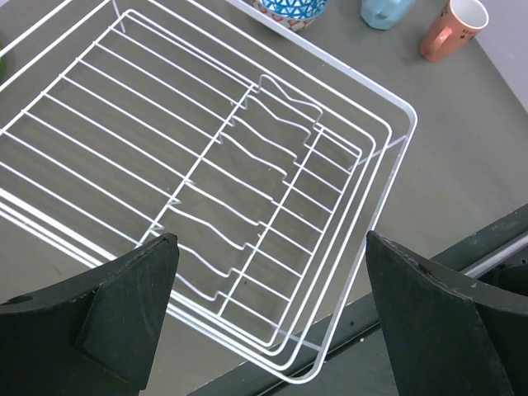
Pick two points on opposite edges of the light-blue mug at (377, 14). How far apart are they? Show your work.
True size ≈ 6.8 cm
Endpoints: (360, 14), (403, 14)
Apparent size = 403 − 360 = 43 px
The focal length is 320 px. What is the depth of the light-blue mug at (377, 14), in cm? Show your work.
Depth = focal length × true size ÷ apparent size = 320 × 6.8 ÷ 43 = 50.6 cm
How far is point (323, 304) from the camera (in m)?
0.382
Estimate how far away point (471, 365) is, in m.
0.069
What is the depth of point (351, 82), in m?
0.500
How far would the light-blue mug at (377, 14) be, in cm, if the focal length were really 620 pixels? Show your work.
Depth = focal length × true size ÷ apparent size = 620 × 6.8 ÷ 43 = 98.0 cm
